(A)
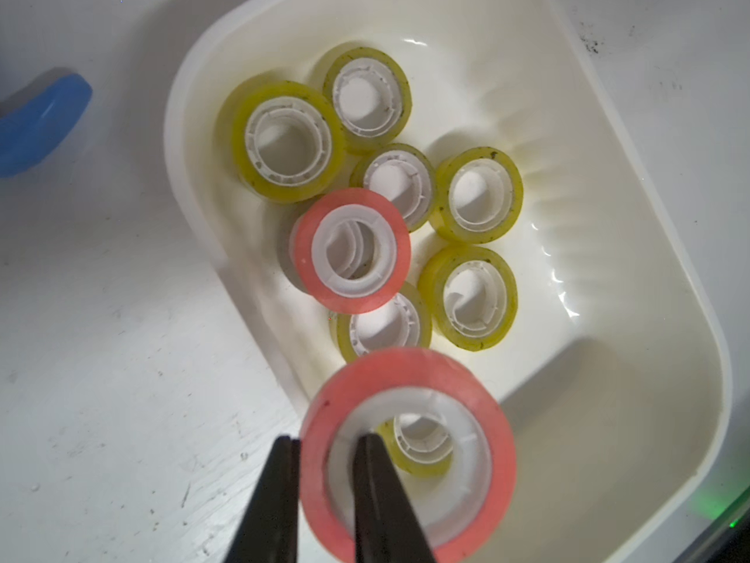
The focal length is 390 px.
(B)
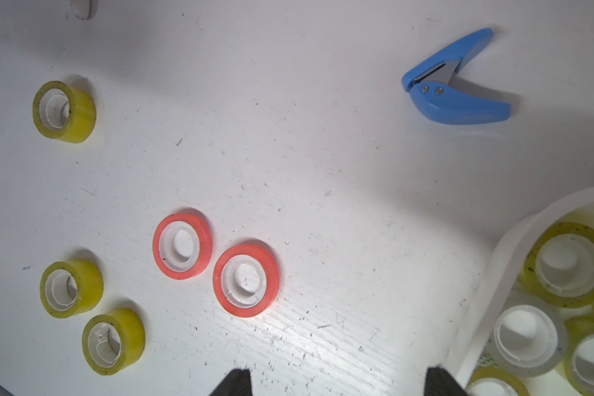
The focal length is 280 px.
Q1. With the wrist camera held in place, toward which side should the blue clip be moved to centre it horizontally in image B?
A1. Left

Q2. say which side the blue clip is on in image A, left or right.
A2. Left

